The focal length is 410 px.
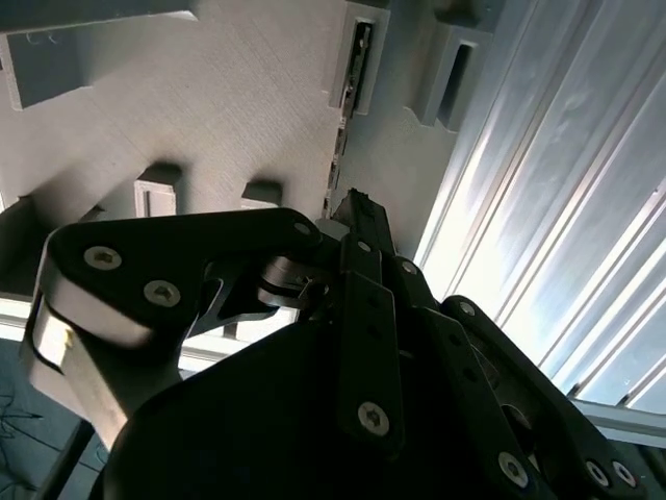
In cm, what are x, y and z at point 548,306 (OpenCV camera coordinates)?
(12.6, 3.5, 23.8)

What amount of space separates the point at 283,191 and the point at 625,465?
0.514ft

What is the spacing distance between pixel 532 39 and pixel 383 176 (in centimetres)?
8.0

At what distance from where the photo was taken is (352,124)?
0.586 feet

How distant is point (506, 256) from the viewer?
220mm

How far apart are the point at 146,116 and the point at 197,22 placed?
0.046 metres

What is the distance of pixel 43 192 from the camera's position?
0.652 feet

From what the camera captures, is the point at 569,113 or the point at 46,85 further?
the point at 569,113

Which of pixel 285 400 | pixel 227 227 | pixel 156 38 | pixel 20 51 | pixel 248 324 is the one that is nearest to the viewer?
pixel 285 400

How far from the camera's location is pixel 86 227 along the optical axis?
8.2 centimetres

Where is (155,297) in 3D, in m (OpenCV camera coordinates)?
(-0.032, 0.009, 0.076)

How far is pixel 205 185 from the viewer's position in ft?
0.639

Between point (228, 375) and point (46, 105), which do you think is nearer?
point (228, 375)

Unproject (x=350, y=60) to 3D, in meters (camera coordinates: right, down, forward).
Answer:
(0.006, -0.065, 0.144)

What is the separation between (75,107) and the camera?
17.5 cm

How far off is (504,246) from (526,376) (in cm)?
12.6

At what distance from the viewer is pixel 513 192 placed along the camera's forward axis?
0.199m

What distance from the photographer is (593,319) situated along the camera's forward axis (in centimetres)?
24.2

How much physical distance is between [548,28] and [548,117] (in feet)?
0.118

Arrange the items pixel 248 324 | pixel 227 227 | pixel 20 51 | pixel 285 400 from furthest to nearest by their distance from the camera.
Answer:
pixel 248 324 > pixel 20 51 > pixel 227 227 > pixel 285 400

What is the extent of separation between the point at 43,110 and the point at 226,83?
0.270 feet

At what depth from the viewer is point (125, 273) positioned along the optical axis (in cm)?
7.7

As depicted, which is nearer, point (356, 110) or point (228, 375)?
point (228, 375)
